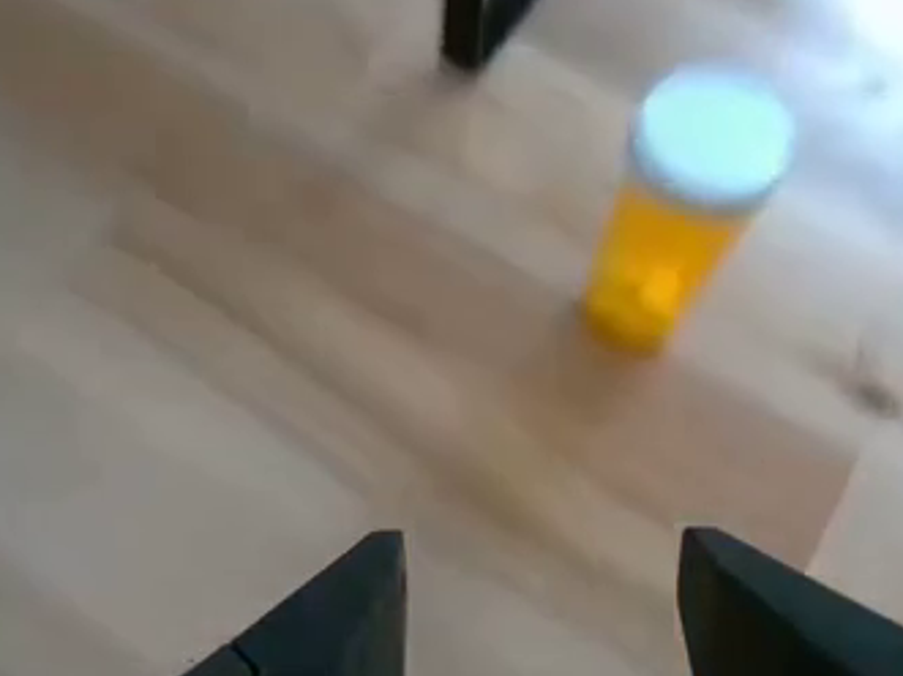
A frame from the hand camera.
1. The gripper tips — how far from the orange bottle?
0.068 meters
